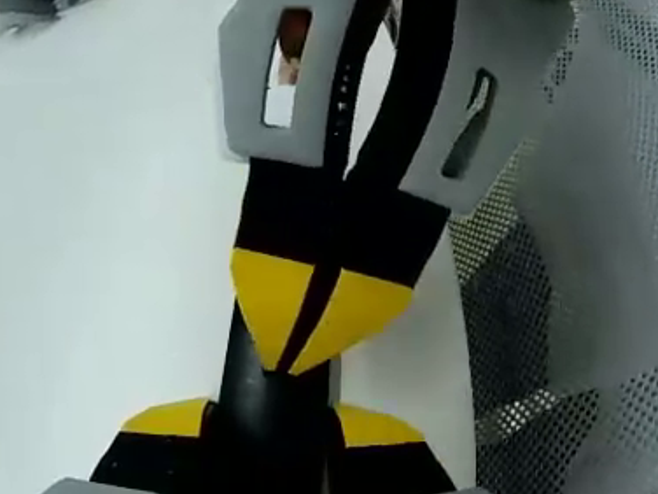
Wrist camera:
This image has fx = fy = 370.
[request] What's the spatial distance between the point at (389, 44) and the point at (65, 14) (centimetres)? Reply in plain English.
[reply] The vector from the point at (389, 44) to the point at (65, 14) has a length of 44.2 centimeters.
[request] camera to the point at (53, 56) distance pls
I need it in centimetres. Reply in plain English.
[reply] Looking through the camera, the point at (53, 56) is about 26.6 centimeters away.
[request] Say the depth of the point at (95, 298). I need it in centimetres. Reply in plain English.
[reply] In this image, the depth of the point at (95, 298) is roughly 14.1 centimeters.
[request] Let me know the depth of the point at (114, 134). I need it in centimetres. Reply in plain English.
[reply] The z-distance from the camera to the point at (114, 134) is 20.3 centimeters.
